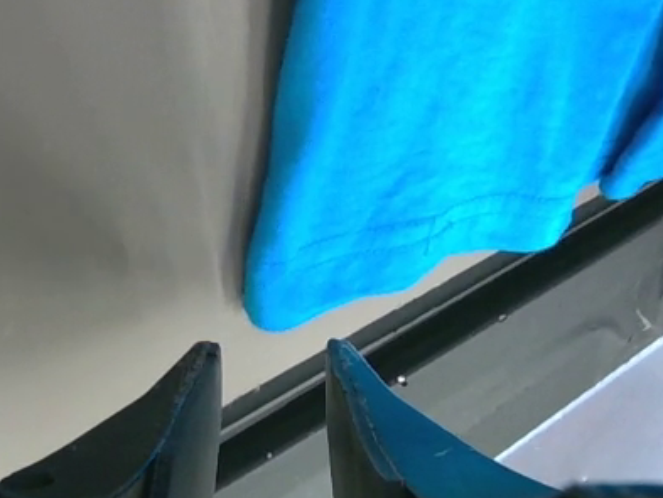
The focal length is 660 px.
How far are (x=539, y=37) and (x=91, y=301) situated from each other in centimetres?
13.4

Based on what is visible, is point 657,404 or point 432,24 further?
point 657,404

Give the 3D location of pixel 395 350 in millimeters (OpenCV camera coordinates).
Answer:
(23, 37, 244)

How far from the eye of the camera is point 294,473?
9.31 inches

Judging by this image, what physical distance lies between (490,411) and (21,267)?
24.8 centimetres

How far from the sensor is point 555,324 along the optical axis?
0.309 metres

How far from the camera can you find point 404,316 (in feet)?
0.766

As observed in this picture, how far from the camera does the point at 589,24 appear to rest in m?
0.189

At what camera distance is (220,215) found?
152 millimetres

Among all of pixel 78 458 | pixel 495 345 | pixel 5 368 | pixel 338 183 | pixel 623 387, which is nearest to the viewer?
pixel 78 458

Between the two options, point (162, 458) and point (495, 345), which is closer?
point (162, 458)

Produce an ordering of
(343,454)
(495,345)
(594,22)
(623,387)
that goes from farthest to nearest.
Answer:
(623,387) > (495,345) > (594,22) > (343,454)

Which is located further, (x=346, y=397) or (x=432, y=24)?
(x=432, y=24)

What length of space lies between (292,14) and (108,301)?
74 millimetres

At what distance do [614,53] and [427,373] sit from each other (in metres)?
0.129

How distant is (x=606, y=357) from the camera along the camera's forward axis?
0.377 m

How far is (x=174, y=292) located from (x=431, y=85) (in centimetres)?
8.1

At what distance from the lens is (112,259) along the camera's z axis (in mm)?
140

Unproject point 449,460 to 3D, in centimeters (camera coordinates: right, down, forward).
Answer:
(1.5, 2.7, 8.5)

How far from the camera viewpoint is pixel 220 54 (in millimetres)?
129

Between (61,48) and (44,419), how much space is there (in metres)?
0.092

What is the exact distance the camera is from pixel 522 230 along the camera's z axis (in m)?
0.218

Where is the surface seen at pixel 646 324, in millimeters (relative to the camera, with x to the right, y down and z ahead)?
(177, 43, 387)
